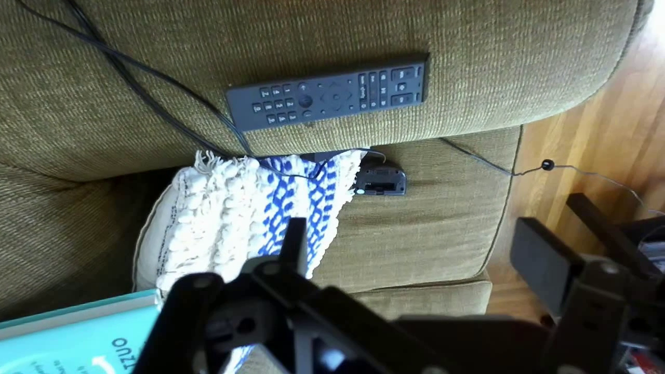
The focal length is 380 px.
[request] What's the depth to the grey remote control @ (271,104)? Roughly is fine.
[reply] Approximately 33 cm.
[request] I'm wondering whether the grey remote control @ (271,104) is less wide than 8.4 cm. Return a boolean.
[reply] True
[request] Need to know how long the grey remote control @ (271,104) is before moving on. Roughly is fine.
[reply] About 17 cm.
